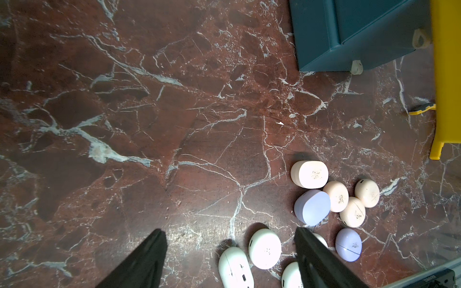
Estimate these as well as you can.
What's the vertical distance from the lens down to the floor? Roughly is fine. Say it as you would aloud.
twenty-three centimetres

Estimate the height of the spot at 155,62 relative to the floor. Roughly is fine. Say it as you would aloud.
zero centimetres

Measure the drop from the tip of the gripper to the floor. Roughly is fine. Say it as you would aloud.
thirteen centimetres

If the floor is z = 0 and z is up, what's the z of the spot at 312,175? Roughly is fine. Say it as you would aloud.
three centimetres

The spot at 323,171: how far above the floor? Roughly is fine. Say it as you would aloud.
three centimetres

